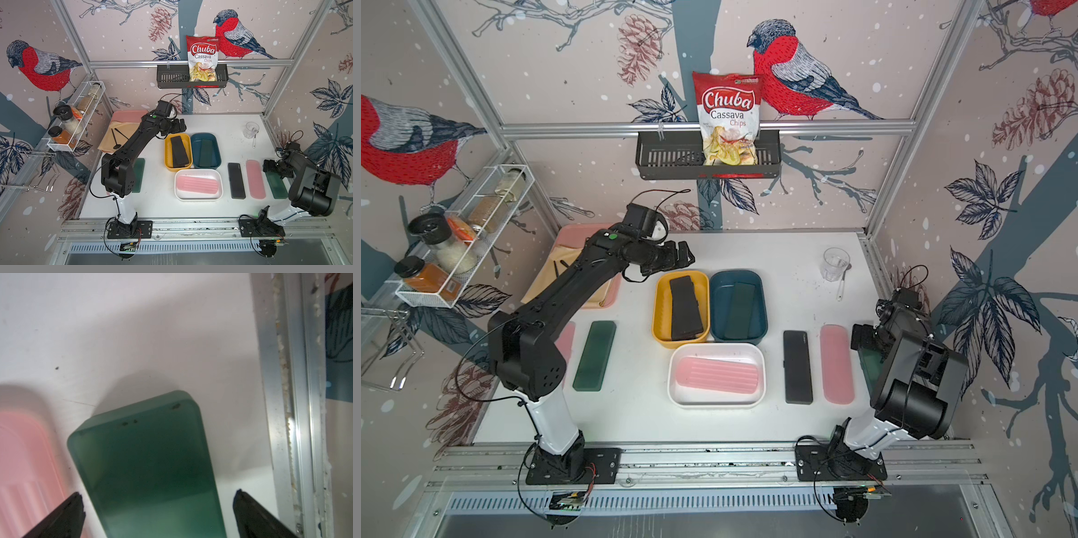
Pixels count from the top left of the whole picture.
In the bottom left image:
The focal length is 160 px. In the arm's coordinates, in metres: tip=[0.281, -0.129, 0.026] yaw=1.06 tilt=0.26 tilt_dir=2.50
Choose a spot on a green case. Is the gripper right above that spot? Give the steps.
Green case: at (146, 465)
Spot straight below the gripper: (157, 482)
Error right in the picture ≈ -0.007 m
Error up in the picture ≈ 0.027 m
Picture right, in the arm's axes = (cos(yaw), sin(yaw)) = (cos(1.06), sin(1.06)) = (0.489, 0.872)
Picture up, in the arm's axes = (-sin(yaw), cos(yaw)) = (-0.872, 0.489)
Move = error right × picture right + error up × picture up = -0.007 × (0.489, 0.872) + 0.027 × (-0.872, 0.489) = (-0.027, 0.007) m
Goal = tip + move = (0.281, -0.129) + (-0.027, 0.007) = (0.254, -0.122) m
Distance to move = √((-0.027)² + 0.007²) = 0.028 m
Lined up (within 0.02 m)? 0.028 ≥ 0.02, so no
